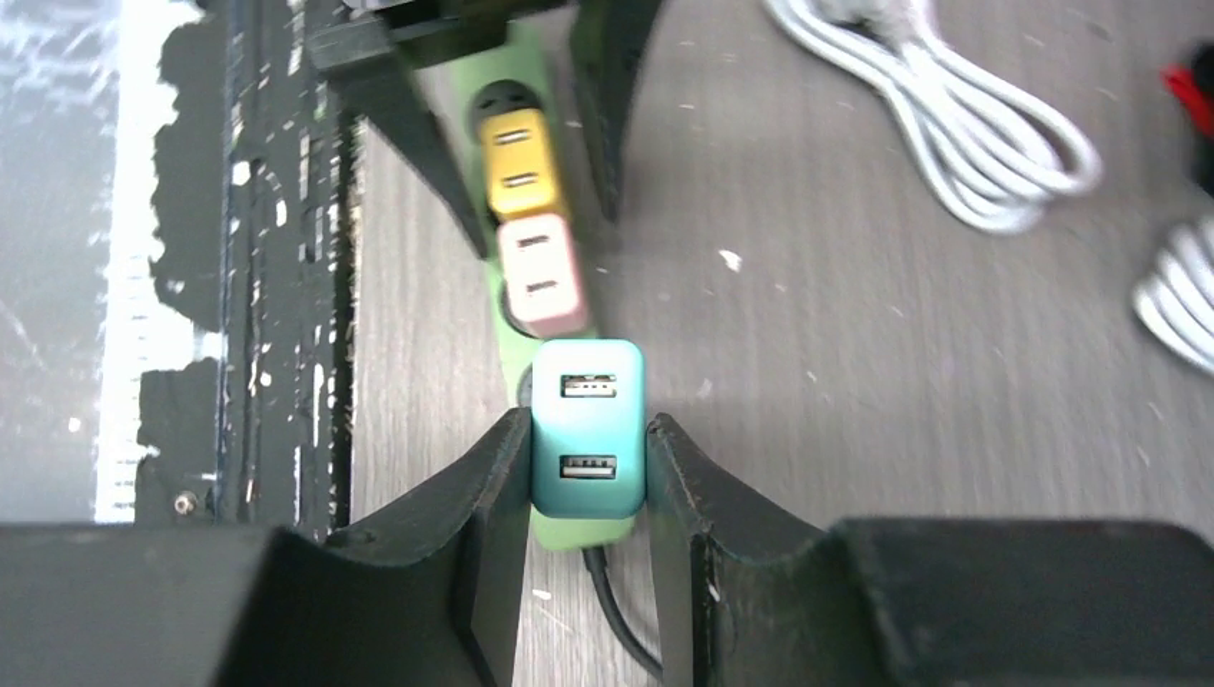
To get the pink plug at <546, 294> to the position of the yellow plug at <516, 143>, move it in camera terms 12 millimeters left, 59 millimeters up and 9 millimeters forward.
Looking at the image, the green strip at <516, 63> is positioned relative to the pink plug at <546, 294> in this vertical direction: up.
